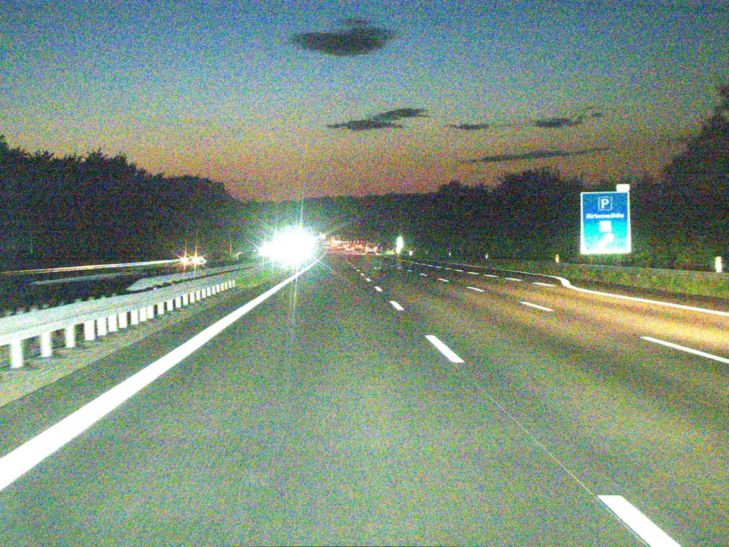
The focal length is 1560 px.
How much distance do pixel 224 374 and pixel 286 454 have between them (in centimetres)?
721

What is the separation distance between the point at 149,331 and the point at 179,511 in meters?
19.2

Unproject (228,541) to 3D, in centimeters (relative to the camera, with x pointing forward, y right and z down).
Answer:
(816, -71, 139)

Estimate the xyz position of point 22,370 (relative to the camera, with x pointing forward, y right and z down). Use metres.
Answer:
(19.19, -4.22, 1.19)

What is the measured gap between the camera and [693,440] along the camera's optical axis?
12.7 m

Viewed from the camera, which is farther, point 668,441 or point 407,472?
point 668,441

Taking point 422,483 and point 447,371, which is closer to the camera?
point 422,483

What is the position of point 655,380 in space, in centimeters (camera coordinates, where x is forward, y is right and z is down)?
(1864, 347, 126)

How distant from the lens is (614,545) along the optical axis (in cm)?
808

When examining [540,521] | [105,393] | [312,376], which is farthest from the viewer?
[312,376]

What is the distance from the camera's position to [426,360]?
21317 mm

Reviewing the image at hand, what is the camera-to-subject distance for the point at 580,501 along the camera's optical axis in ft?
31.1

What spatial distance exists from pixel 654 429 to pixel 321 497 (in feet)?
15.3

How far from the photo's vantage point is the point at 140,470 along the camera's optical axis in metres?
10.8

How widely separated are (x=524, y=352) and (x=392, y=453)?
11.8m

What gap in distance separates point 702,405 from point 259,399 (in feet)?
14.5

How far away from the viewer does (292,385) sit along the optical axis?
1732cm

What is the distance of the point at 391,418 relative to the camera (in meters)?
14.0

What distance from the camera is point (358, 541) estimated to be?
8227 mm

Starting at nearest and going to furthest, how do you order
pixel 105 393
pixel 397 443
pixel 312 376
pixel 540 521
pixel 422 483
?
pixel 540 521 < pixel 422 483 < pixel 397 443 < pixel 105 393 < pixel 312 376

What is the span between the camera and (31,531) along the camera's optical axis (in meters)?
8.47

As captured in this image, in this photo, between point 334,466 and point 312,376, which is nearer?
point 334,466

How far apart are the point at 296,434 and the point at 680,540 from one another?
513 cm
